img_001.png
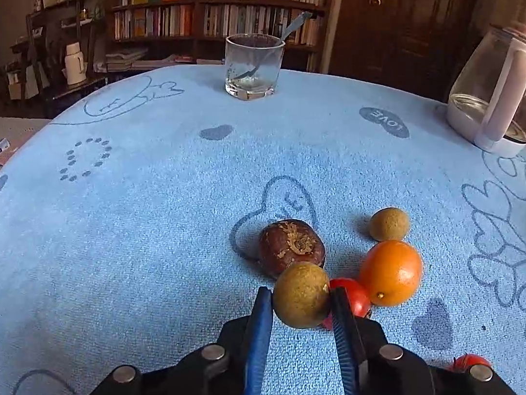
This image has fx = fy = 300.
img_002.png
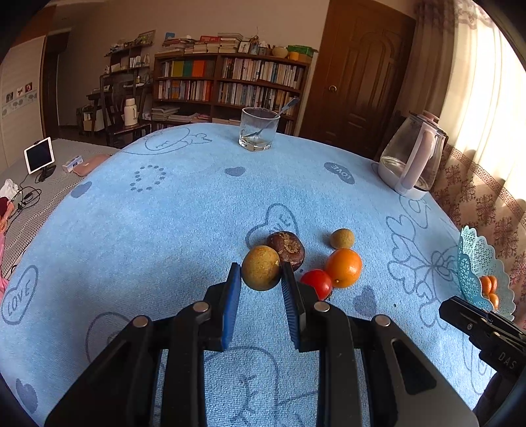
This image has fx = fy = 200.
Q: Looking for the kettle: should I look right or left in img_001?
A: right
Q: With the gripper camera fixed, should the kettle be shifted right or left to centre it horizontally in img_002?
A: left
